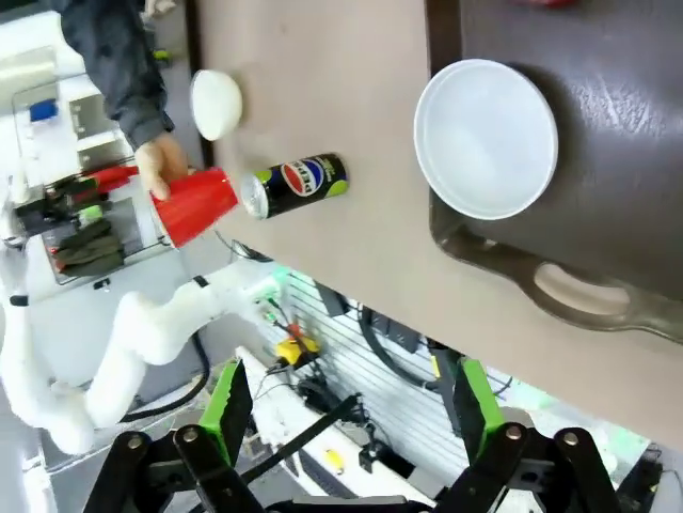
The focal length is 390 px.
Q: For the log: distance between the point at (49, 150) and the point at (491, 316)?
A. 95 cm
B. 367 cm
C. 234 cm
D. 149 cm
A: B.
Q: is the point at (49, 150) nearer to camera compared to the point at (491, 316)
A. Yes
B. No
A: B.
Q: the depth at the point at (482, 413)?
A. 11 cm
B. 16 cm
A: A.
Q: Q: distance between the point at (327, 244) and the point at (482, 413)?
A. 43 cm
B. 62 cm
A: A.
Q: The point at (476, 152) is how far from the camera?
A. 15 cm
B. 30 cm
A: B.
Q: Who is nearer to the camera, the point at (308, 89) or the point at (327, 244)?
A. the point at (308, 89)
B. the point at (327, 244)
A: A.
